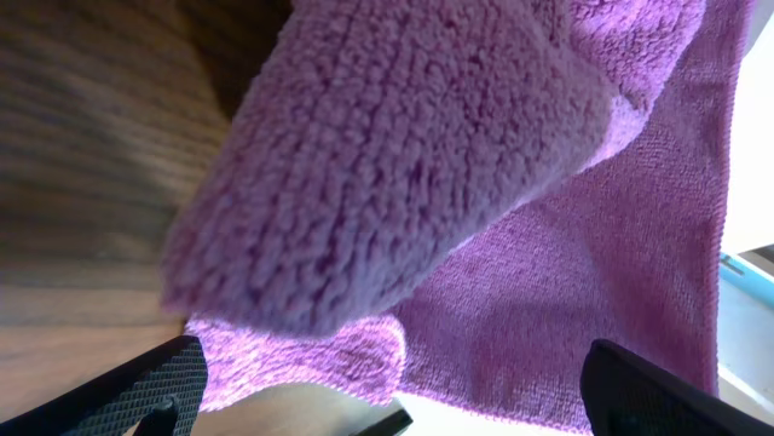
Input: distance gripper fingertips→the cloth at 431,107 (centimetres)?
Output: 6.2 cm
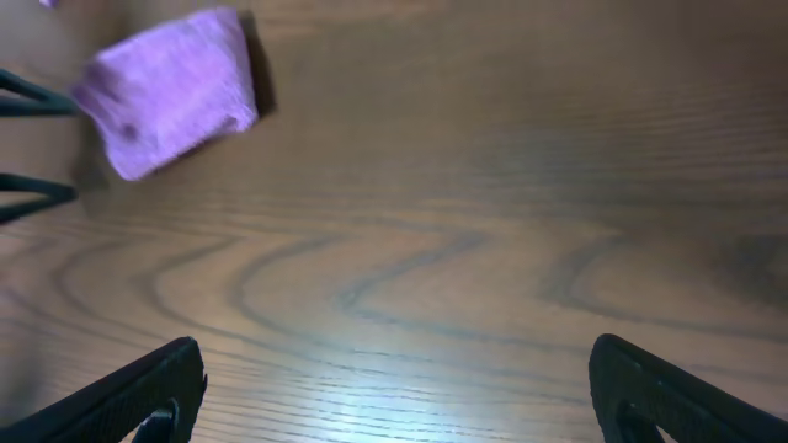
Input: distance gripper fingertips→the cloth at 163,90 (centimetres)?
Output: 35.0 cm
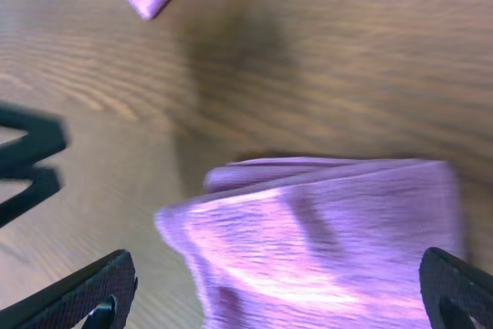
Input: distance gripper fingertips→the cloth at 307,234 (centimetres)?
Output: 7.6 cm
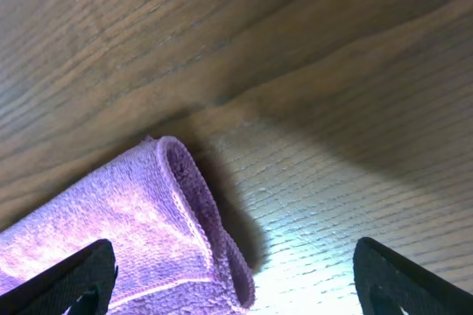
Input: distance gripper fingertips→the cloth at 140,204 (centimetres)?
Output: 5.8 cm
